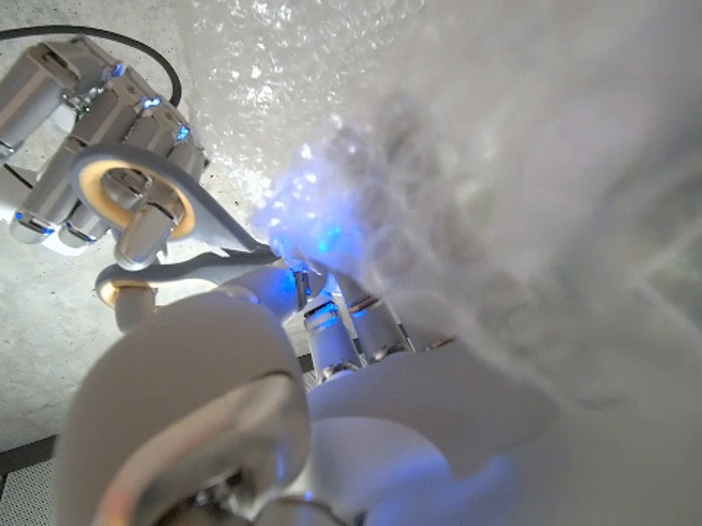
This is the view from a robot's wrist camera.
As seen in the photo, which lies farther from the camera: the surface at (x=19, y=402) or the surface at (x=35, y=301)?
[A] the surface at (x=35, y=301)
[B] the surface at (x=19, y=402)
[B]
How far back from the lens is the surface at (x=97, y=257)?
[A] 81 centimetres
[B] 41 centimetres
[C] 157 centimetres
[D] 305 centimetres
[A]
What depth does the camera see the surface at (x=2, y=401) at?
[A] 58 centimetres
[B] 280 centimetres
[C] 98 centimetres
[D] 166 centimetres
[C]
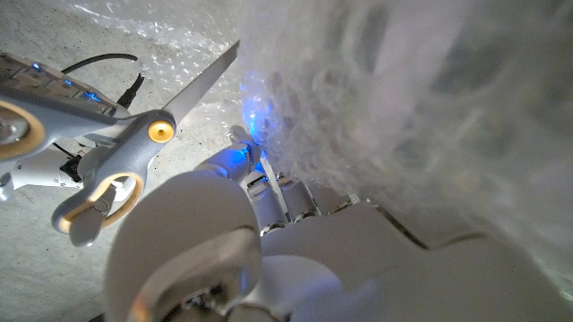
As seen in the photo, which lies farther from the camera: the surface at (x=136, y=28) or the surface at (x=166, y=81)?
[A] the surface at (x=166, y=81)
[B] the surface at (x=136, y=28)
[A]
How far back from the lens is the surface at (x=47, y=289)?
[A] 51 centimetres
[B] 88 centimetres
[B]
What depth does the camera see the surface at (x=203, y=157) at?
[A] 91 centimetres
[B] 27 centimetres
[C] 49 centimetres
[A]
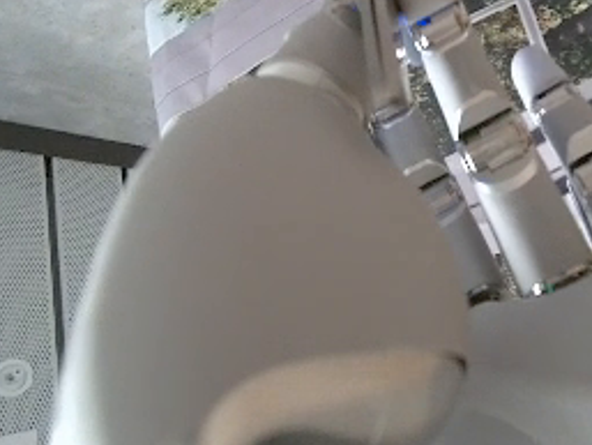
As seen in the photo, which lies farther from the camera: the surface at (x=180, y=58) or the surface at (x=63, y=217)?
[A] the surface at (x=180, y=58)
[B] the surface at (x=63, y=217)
[B]
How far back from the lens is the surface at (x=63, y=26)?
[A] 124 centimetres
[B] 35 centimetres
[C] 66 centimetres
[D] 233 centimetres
[A]
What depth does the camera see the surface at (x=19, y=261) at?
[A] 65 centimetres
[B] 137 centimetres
[B]
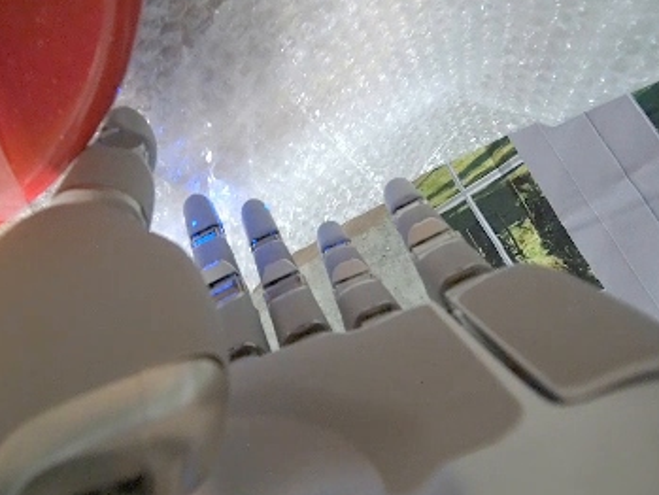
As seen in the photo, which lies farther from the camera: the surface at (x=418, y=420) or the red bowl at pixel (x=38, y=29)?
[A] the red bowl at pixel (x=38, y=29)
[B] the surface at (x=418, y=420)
[A]
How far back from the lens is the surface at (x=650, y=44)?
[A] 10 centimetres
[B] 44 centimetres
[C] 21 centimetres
[C]
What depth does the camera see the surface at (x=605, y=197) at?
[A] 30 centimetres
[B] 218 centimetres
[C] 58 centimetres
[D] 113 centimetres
[C]
